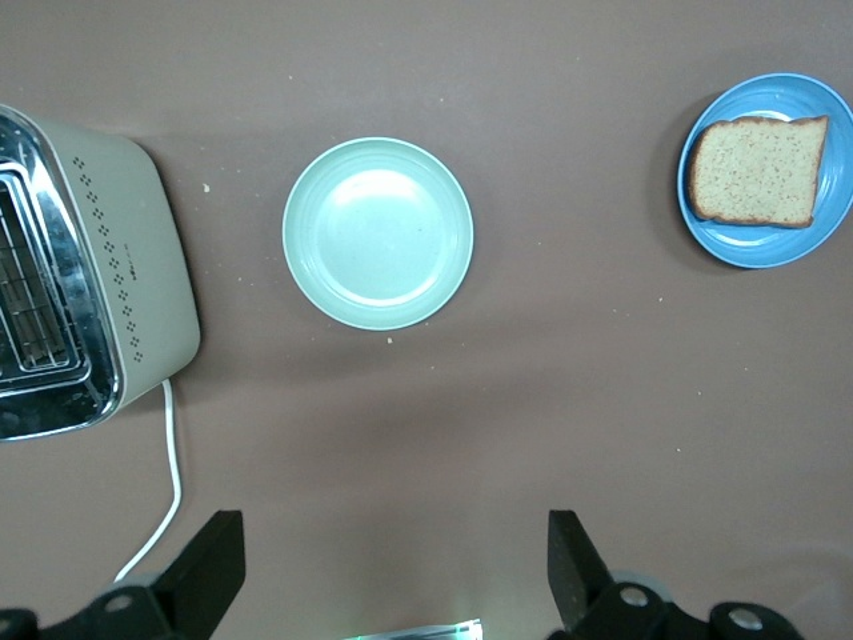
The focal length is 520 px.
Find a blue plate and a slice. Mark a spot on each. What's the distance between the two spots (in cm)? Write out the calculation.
Blue plate: pixel (787, 96), depth ~ 54.1 cm
Slice: pixel (753, 166), depth ~ 54.0 cm
Offset across the image ~ 8.2 cm
Depth offset = 54.1 - 54.0 = 0.1 cm
Total distance = sqrt(offset across the image**2 + depth offset**2) = sqrt(8.2**2 + 0.1**2) = 8.2 cm
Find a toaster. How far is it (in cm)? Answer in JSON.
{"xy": [99, 316], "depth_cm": 39.2}
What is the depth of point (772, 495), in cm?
65.1
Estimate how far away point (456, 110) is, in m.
0.538
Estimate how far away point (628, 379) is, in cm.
61.0
